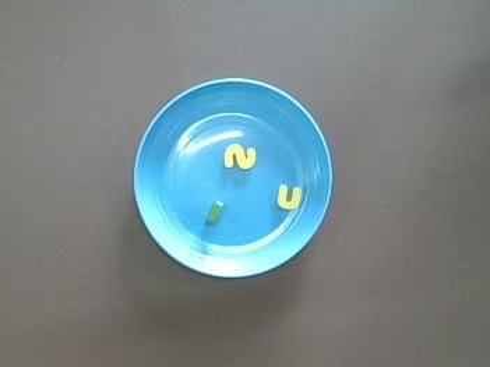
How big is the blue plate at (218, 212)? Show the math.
Physical span ≈ 19.6 cm
Opposite edges: (162, 248), (303, 107)
Span in the image = √((303 − 162)² + (248 − 107)²) = 199 px
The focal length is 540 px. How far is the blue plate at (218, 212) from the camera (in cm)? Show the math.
Depth = focal length × physical span / span in the image = 540 × 19.6 / 199 = 53.2 cm
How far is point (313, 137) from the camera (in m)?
0.54
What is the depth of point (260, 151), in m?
0.55
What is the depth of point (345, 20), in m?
0.55
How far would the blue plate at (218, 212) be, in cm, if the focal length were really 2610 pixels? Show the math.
Depth = focal length × physical span / span in the image = 2610 × 19.6 / 199 = 257.1 cm
